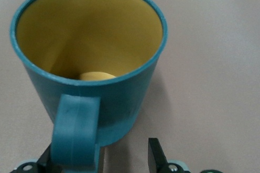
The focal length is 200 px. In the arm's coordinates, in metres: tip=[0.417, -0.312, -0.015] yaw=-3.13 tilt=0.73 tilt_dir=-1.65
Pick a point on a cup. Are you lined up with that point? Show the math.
Cup: at (89, 61)
Spot straight below the gripper: (106, 145)
Offset right in the image ≈ -0.017 m
Offset up in the image ≈ 0.067 m
Image right, in the arm's axes = (cos(yaw), sin(yaw)) = (cos(-3.13), sin(-3.13)) = (-1.000, -0.012)
Image up, in the arm's axes = (-sin(yaw), cos(yaw)) = (0.012, -1.000)
Move = offset right × image right + offset up × image up = -0.017 × (-1.000, -0.012) + 0.067 × (0.012, -1.000) = (0.018, -0.067) m
Goal = tip + move = (0.417, -0.312) + (0.018, -0.067) = (0.435, -0.379) m
Length of the move = √(0.018² + (-0.067)²) = 0.069 m
Lined up (within 0.02 m)? 0.069 ≥ 0.02, so no
